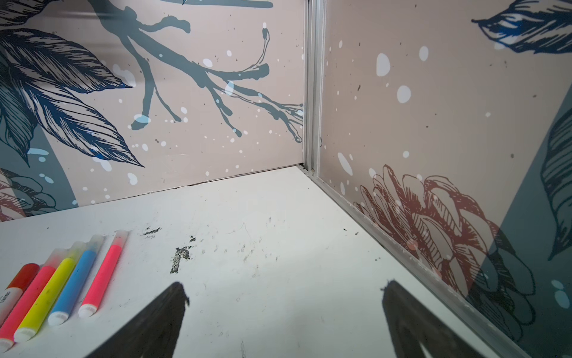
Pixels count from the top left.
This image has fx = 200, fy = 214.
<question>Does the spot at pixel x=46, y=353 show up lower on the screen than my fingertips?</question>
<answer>yes</answer>
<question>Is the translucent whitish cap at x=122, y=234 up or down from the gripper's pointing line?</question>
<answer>down</answer>
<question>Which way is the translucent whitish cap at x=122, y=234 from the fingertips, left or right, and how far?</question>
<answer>left by 25.6 cm</answer>
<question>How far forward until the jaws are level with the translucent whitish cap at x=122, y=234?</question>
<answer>18.7 cm</answer>
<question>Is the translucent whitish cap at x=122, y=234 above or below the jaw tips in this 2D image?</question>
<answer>above</answer>
